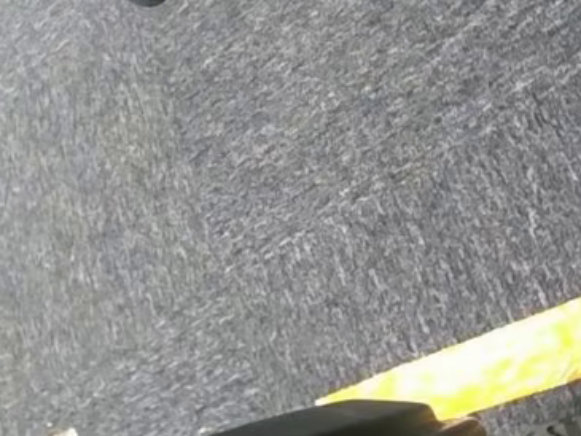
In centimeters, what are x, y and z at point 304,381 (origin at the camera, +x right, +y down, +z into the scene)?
(1.4, 17.7, 75.8)

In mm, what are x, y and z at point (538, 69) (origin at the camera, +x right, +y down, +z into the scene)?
(218, -132, 611)

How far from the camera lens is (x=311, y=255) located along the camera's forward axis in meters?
0.76

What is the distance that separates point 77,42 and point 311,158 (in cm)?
54.3

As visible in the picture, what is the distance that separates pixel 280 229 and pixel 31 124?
60.4 centimetres

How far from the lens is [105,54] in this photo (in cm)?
105.3

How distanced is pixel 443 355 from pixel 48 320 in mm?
698

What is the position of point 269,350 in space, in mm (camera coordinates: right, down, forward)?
(-25, 151, 793)

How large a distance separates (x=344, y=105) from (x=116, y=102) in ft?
1.40

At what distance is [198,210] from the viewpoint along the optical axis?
35.12 inches

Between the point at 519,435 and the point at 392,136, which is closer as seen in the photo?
the point at 519,435

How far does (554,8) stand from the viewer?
0.61 meters

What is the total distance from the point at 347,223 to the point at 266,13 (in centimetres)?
28.9

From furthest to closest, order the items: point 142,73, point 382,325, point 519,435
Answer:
point 142,73
point 382,325
point 519,435

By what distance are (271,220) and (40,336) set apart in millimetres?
529

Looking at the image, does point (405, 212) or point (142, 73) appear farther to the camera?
point (142, 73)

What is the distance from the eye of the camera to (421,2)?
2.275 ft

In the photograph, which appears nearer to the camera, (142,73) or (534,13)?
(534,13)

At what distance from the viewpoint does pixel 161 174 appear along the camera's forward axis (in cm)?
94.6

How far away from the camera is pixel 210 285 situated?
86.5 cm

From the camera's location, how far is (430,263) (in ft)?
2.19

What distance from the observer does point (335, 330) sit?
734mm

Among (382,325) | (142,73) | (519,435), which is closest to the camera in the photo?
(519,435)
